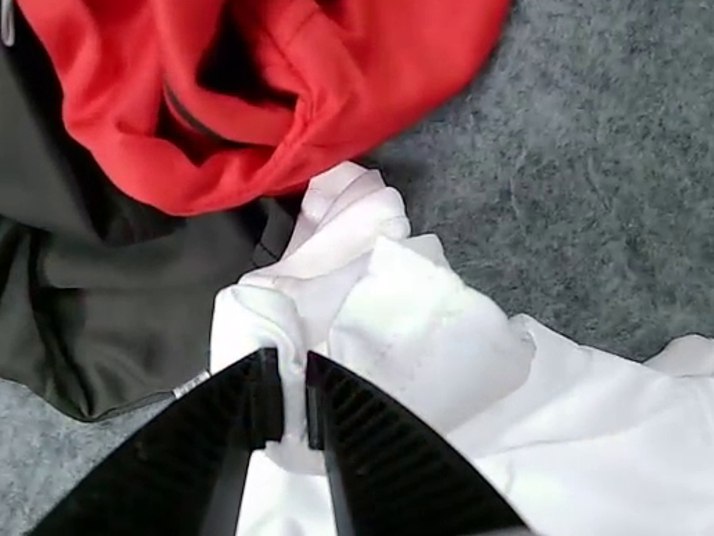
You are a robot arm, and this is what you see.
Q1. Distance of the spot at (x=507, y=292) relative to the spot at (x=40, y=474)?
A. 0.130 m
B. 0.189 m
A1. B

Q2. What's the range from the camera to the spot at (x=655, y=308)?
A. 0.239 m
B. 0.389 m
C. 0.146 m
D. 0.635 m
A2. A

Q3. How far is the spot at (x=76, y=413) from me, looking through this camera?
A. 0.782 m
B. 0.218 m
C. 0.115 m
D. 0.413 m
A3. B

